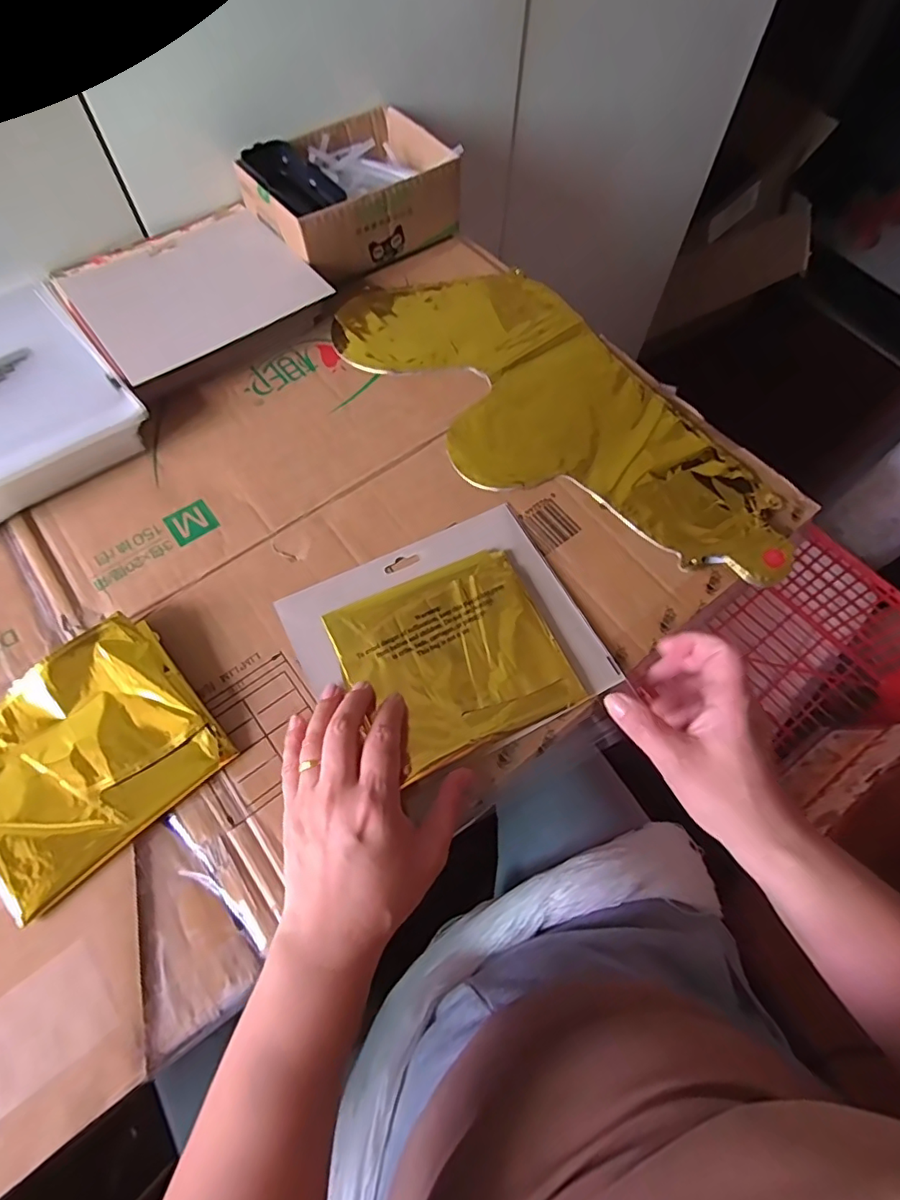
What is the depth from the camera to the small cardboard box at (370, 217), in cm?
55.7
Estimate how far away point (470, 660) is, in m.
0.39
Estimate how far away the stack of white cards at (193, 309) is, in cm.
51.6
